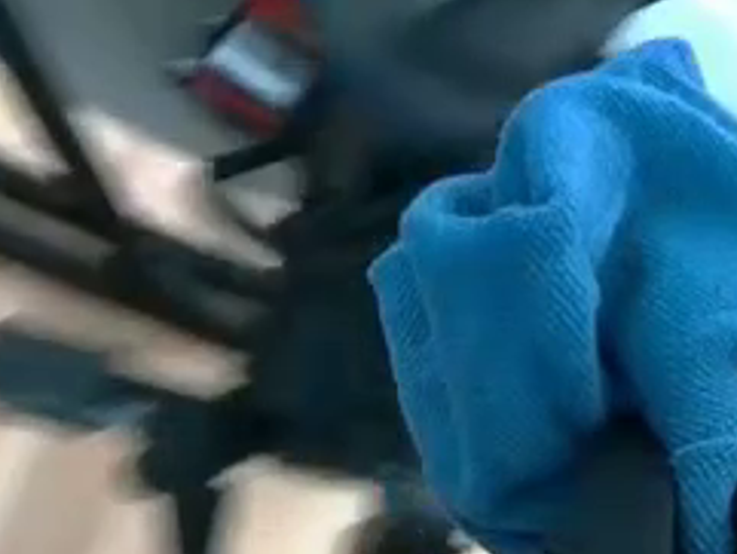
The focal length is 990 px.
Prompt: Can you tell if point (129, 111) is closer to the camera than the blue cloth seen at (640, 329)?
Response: No.

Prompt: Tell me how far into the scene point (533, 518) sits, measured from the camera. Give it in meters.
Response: 0.107

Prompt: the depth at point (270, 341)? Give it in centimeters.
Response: 28.7

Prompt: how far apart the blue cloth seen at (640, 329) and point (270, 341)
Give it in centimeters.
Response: 19.4

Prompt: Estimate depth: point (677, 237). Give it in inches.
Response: 4.3

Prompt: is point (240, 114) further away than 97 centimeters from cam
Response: Yes.

